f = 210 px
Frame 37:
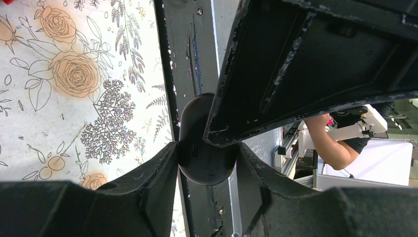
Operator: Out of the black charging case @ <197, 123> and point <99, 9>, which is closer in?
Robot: the black charging case @ <197, 123>
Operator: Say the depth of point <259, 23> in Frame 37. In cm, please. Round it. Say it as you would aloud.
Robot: eight centimetres
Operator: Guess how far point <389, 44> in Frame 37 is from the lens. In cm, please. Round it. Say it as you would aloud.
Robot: eight centimetres
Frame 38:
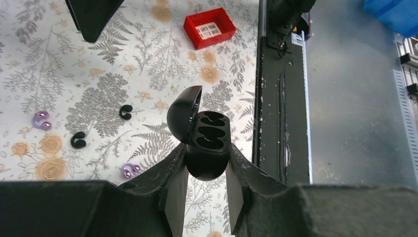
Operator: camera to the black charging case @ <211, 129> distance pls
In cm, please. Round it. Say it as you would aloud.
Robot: twelve centimetres
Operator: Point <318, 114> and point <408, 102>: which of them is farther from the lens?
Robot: point <408, 102>
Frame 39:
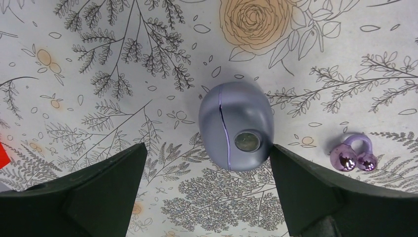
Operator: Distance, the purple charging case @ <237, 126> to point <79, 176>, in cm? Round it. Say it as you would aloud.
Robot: eight centimetres
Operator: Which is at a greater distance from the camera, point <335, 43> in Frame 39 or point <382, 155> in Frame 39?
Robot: point <382, 155> in Frame 39
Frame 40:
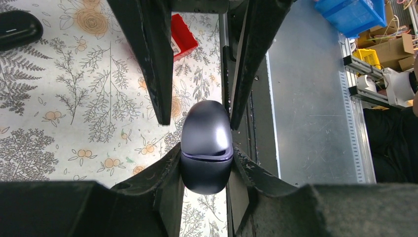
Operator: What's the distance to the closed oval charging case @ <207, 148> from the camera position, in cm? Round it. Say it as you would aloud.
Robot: ten centimetres
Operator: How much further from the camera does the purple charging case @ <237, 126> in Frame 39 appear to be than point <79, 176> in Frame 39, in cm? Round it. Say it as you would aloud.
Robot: four centimetres
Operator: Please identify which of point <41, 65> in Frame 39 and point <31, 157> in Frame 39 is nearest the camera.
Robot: point <41, 65> in Frame 39
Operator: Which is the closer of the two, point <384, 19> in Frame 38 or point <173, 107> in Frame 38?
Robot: point <173, 107> in Frame 38
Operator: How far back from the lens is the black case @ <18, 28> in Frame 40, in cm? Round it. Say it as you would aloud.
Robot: twenty-five centimetres
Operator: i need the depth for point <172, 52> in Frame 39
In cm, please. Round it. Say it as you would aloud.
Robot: fourteen centimetres
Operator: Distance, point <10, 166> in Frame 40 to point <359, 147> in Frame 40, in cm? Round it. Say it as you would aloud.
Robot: eighty-three centimetres
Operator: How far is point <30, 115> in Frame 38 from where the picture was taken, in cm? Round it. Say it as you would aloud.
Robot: thirty-three centimetres
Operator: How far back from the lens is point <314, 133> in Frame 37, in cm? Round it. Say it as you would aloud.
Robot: ninety-one centimetres
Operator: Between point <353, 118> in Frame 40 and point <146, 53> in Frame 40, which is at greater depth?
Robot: point <353, 118> in Frame 40
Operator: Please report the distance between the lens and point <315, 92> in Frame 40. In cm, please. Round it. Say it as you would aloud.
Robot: sixty centimetres
